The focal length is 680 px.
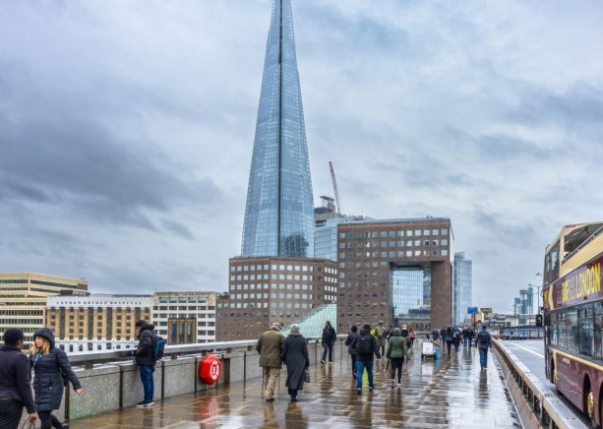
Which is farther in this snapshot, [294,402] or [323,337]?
[323,337]

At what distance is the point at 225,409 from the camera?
13.3 m

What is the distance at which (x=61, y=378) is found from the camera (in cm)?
924

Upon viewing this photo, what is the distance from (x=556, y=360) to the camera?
651 inches

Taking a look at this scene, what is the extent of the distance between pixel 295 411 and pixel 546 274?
9.61 meters

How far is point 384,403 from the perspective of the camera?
14.9 m

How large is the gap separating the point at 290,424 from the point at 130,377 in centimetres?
343

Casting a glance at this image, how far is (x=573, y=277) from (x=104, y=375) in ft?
29.2

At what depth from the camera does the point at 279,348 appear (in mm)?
14962

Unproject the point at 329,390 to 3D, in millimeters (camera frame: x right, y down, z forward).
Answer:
(714, 4514, 17651)

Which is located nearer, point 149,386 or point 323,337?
point 149,386

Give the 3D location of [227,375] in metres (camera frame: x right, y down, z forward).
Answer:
(-1.93, 4.23, 18.11)

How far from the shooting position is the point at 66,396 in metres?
11.2

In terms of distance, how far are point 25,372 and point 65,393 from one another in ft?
16.4

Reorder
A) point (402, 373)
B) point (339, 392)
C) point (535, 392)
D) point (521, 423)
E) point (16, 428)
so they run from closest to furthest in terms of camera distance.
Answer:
point (16, 428)
point (535, 392)
point (521, 423)
point (339, 392)
point (402, 373)

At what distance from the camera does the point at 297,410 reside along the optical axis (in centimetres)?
1351

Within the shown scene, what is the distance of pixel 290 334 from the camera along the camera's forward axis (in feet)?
50.4

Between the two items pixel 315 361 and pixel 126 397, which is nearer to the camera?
pixel 126 397

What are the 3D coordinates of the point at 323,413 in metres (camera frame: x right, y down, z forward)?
(0.42, 3.81, 13.16)

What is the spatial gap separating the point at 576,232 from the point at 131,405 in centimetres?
1051

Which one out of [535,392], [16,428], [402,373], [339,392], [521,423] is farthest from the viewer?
[402,373]

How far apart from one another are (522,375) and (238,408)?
5.98 m

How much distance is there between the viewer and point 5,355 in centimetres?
656
